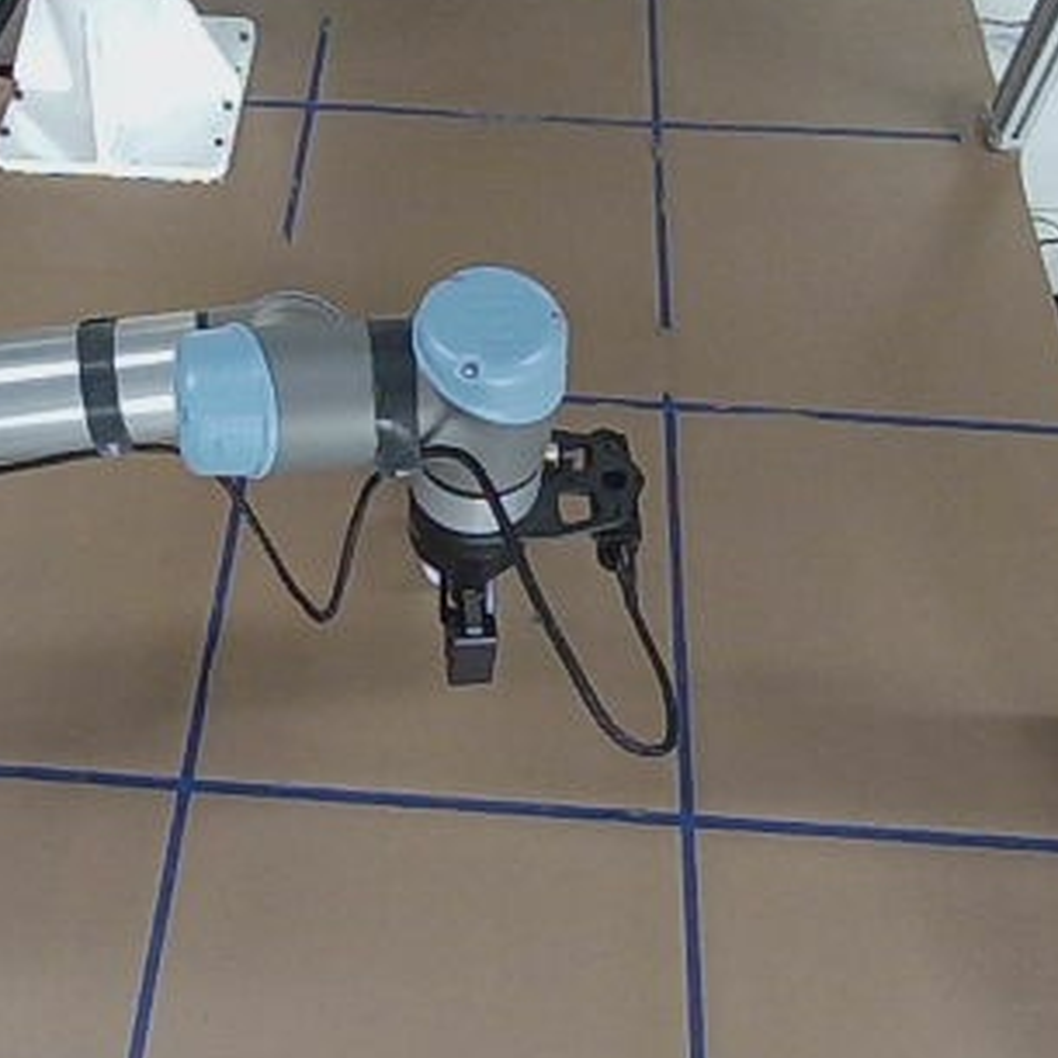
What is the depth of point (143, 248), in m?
1.355
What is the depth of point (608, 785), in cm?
102.6
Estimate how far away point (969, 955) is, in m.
0.952
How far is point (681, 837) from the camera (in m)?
1.001
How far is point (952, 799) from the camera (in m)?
1.019
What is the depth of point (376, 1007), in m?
0.930
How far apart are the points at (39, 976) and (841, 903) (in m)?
0.601
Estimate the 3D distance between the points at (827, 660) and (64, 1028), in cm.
66.7
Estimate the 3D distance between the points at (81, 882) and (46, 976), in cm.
6.9
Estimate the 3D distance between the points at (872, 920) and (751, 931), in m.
0.092
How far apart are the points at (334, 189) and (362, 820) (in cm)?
69.7
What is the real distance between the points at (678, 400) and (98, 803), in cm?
64.3
